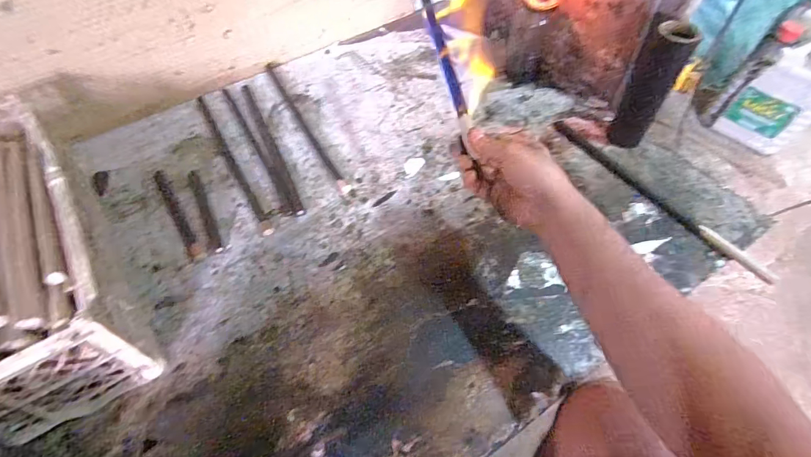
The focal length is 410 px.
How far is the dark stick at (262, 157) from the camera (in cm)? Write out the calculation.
Endpoints: (228, 90), (289, 212)
True span ~ 22.5 cm
Apparent span = sqrt((289 - 228)**2 + (212 - 90)**2) = 136 px
Depth = focal length * true span / apparent span = 410 * 22.5 / 136 = 67.8 cm
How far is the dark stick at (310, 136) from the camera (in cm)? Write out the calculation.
Endpoints: (268, 63), (348, 194)
True span ~ 26.3 cm
Apparent span = sqrt((348 - 268)**2 + (194 - 63)**2) = 153 px
Depth = focal length * true span / apparent span = 410 * 26.3 / 153 = 70.5 cm
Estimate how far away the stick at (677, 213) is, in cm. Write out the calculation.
Endpoints: (554, 124), (775, 283)
True span ~ 39.6 cm
Apparent span = sqrt((775 - 554)**2 + (283 - 124)**2) = 272 px
Depth = focal length * true span / apparent span = 410 * 39.6 / 272 = 59.7 cm
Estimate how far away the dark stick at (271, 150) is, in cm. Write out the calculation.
Endpoints: (245, 85), (300, 215)
True span ~ 23.5 cm
Apparent span = sqrt((300 - 245)**2 + (215 - 85)**2) = 141 px
Depth = focal length * true span / apparent span = 410 * 23.5 / 141 = 68.3 cm
